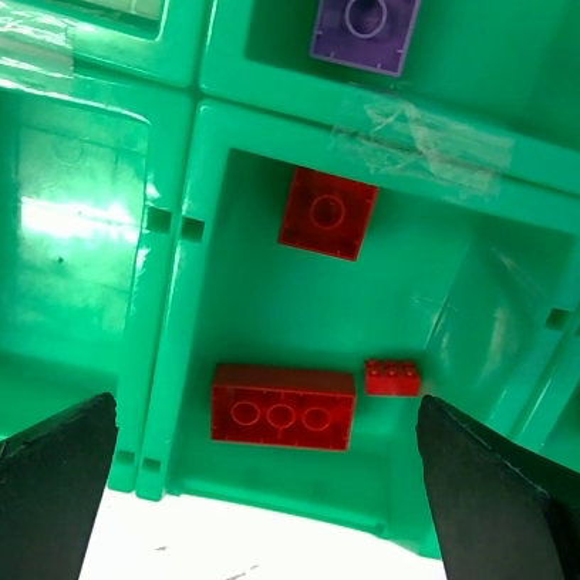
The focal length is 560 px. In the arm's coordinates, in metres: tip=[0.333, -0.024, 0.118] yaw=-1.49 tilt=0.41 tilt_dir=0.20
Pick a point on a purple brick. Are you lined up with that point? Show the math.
Purple brick: pixel (363, 29)
Where the gripper would land: (286, 271)
Error right in the image ≈ 0.027 m
Error up in the image ≈ 0.092 m
Image right, in the arm's axes = (cos(yaw), sin(yaw)) = (cos(-1.49), sin(-1.49)) = (0.081, -0.997)
Image up, in the arm's axes = (-sin(yaw), cos(yaw)) = (0.997, 0.081)
Move = error right · image right + error up · image up = 0.027 · (0.081, -0.997) + 0.092 · (0.997, 0.081) = (0.094, -0.019) m
Goal = tip + move = (0.333, -0.024) + (0.094, -0.019) = (0.427, -0.043) m
Length of the move = √(0.094² + (-0.019)²) = 0.096 m
Lined up (within 0.02 m)? 0.096 ≥ 0.02, so no
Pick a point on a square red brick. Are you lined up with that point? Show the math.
Square red brick: pixel (329, 215)
Where the gripper would land: (286, 271)
Error right in the image ≈ 0.017 m
Error up in the image ≈ 0.030 m
Image right, in the arm's axes = (cos(yaw), sin(yaw)) = (cos(-1.49), sin(-1.49)) = (0.081, -0.997)
Image up, in the arm's axes = (-sin(yaw), cos(yaw)) = (0.997, 0.081)
Move = error right · image right + error up · image up = 0.017 · (0.081, -0.997) + 0.030 · (0.997, 0.081) = (0.031, -0.015) m
Goal = tip + move = (0.333, -0.024) + (0.031, -0.015) = (0.364, -0.039) m
Length of the move = √(0.031² + (-0.015)²) = 0.034 m
Lined up (within 0.02 m)? 0.034 ≥ 0.02, so no
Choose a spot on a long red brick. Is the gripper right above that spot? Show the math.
Long red brick: pixel (285, 405)
Where the gripper would land: (286, 271)
Error right in the image ≈ 0.000 m
Error up in the image ≈ -0.057 m
Image right, in the arm's axes = (cos(yaw), sin(yaw)) = (cos(-1.49), sin(-1.49)) = (0.081, -0.997)
Image up, in the arm's axes = (-sin(yaw), cos(yaw)) = (0.997, 0.081)
Move = error right · image right + error up · image up = 0.000 · (0.081, -0.997) + (-0.057) · (0.997, 0.081) = (-0.057, -0.005) m
Goal = tip + move = (0.333, -0.024) + (-0.057, -0.005) = (0.276, -0.029) m
Length of the move = √((-0.057)² + (-0.005)²) = 0.057 m
Lined up (within 0.02 m)? 0.057 ≥ 0.02, so no
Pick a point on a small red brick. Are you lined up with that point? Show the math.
Small red brick: pixel (394, 376)
Where the gripper would land: (286, 271)
Error right in the image ≈ 0.050 m
Error up in the image ≈ -0.045 m
Image right, in the arm's axes = (cos(yaw), sin(yaw)) = (cos(-1.49), sin(-1.49)) = (0.081, -0.997)
Image up, in the arm's axes = (-sin(yaw), cos(yaw)) = (0.997, 0.081)
Move = error right · image right + error up · image up = 0.050 · (0.081, -0.997) + (-0.045) · (0.997, 0.081) = (-0.041, -0.053) m
Goal = tip + move = (0.333, -0.024) + (-0.041, -0.053) = (0.292, -0.077) m
Length of the move = √((-0.041)² + (-0.053)²) = 0.067 m
Lined up (within 0.02 m)? 0.067 ≥ 0.02, so no
